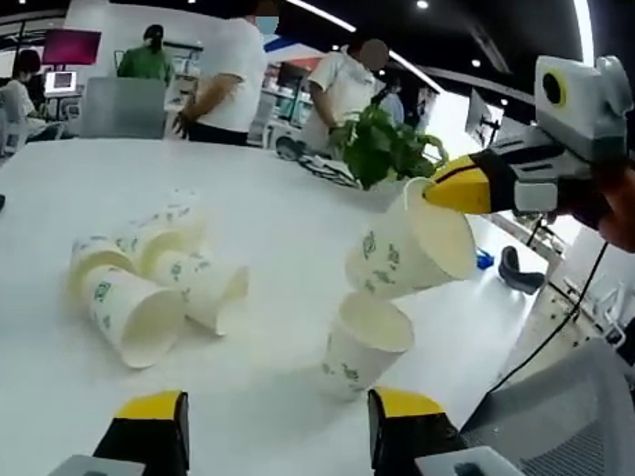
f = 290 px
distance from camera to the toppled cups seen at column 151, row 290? roughly 7.8 inches
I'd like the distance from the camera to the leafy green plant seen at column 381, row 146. roughly 32.0 inches
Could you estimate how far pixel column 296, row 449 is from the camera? roughly 7.5 inches
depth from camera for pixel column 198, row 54 roughly 136.2 inches
